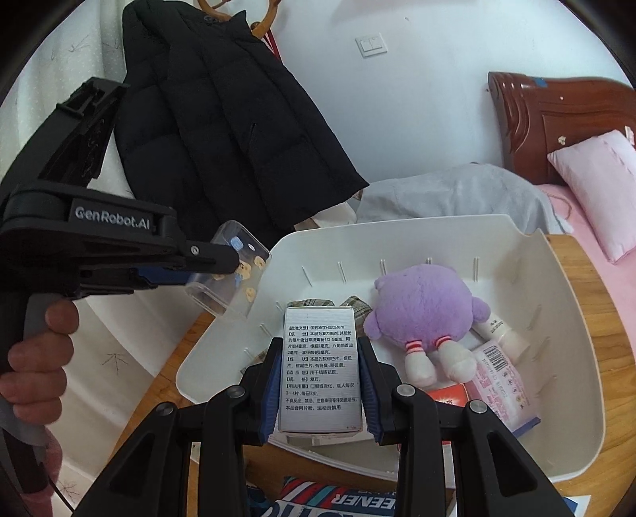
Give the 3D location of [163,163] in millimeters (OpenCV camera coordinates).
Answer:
(-301, -227, 356)

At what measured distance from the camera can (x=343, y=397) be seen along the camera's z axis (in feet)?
0.294

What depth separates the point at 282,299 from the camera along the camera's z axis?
12.25 inches

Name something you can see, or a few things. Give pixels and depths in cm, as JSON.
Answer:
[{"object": "pink packet", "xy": [501, 382], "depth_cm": 13.9}, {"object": "case", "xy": [235, 278], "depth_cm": 15.8}, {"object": "white tube", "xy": [505, 330], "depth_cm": 17.3}, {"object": "white medicine box", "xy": [320, 370], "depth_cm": 9.7}, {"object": "black jacket", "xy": [223, 119], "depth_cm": 36.5}, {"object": "purple plush", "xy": [425, 306], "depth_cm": 18.2}]

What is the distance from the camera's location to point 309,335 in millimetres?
107

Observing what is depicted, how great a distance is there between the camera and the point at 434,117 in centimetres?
60.6

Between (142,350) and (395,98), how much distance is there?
942mm

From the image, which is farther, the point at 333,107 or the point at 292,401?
the point at 333,107

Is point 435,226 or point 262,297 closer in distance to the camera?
point 435,226

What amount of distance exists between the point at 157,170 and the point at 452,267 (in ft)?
1.666

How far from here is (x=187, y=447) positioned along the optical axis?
0.057 meters

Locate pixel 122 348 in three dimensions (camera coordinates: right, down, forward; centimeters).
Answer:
(-38.3, 12.7, 34.5)

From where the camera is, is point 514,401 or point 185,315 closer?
point 514,401

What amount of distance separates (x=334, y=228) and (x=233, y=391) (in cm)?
24.4

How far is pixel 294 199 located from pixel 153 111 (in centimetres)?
36.6

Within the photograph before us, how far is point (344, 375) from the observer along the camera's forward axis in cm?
9.5

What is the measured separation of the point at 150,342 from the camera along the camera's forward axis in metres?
0.334

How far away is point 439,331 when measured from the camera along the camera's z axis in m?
0.175
